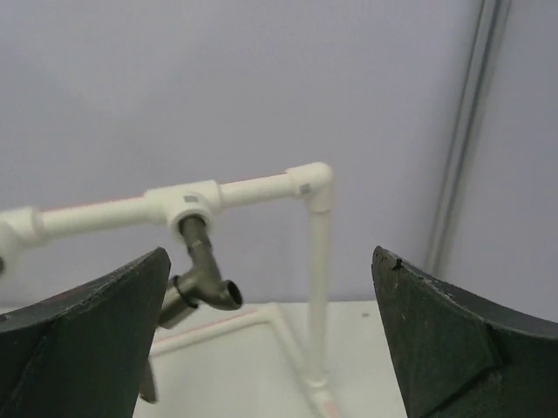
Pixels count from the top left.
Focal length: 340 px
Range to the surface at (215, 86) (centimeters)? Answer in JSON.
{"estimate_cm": 54.6}
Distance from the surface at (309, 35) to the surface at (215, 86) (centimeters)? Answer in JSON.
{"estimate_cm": 16.4}
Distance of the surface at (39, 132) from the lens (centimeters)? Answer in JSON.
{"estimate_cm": 57.6}
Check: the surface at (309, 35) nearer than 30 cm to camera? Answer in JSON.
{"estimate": false}
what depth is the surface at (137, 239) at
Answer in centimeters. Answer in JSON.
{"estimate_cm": 67.4}
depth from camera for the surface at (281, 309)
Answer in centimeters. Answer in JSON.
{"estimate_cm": 70.3}
